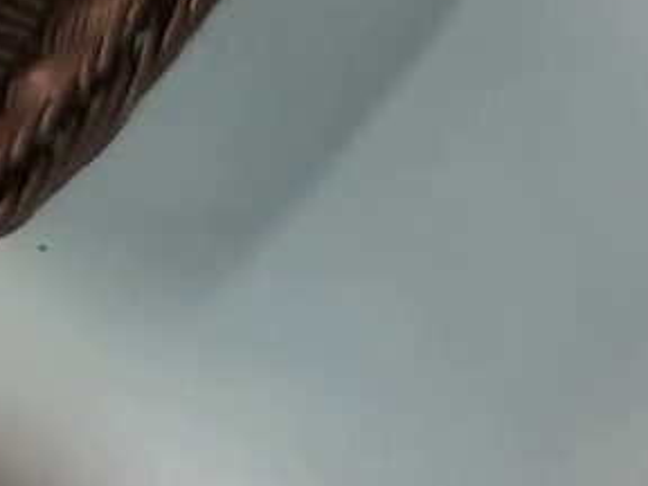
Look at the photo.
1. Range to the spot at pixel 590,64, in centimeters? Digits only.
39.1
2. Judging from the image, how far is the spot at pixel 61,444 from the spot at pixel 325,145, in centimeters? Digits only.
10.8
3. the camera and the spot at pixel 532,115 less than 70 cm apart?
Yes
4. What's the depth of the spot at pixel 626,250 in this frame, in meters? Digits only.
0.382
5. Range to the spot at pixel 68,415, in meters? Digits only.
0.355
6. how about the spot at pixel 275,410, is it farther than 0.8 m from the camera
No
